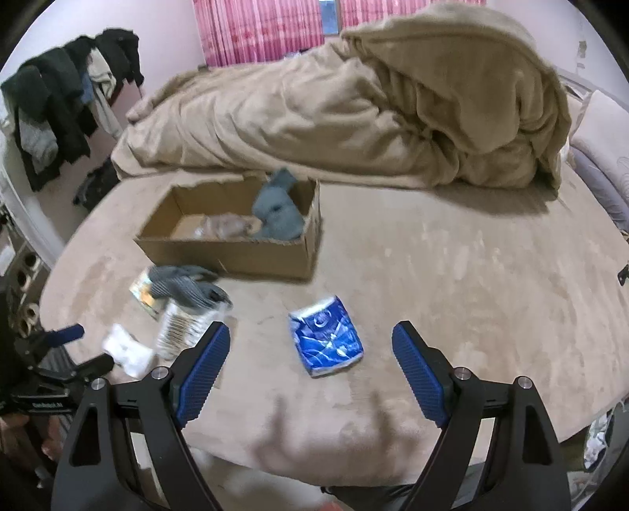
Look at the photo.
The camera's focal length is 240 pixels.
**The blue packet is the goal: which vertical direction on screen gets the box at (235, 251) there?
a) down
b) up**
a

**At a 12 centimeters opening, is the blue packet too wide for the gripper fingers?
a) Yes
b) No**
b

